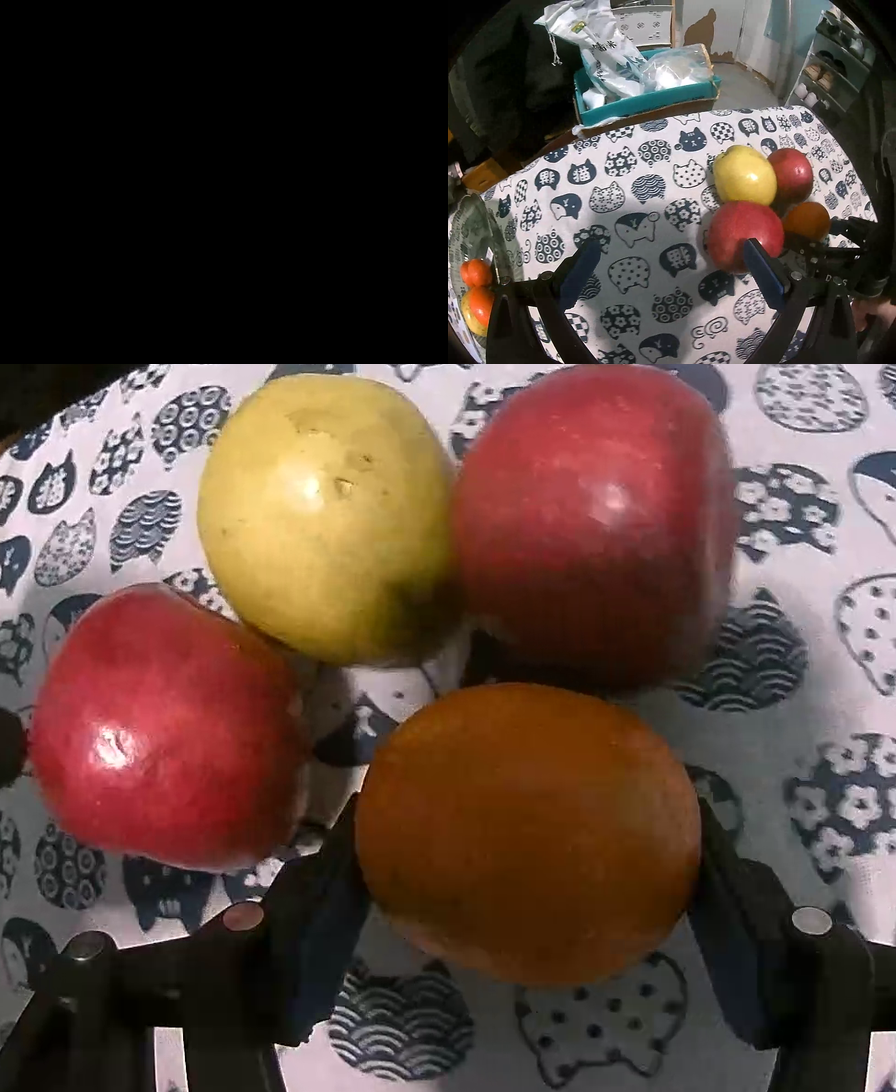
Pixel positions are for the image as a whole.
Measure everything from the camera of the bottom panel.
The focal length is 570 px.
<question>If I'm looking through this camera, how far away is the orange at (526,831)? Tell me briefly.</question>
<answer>Depth: 3.1 inches.</answer>
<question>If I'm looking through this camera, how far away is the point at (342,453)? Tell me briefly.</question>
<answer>Depth: 4.3 inches.</answer>
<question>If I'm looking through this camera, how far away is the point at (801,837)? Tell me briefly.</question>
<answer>Depth: 4.7 inches.</answer>
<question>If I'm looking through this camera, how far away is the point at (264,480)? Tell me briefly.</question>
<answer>Depth: 4.5 inches.</answer>
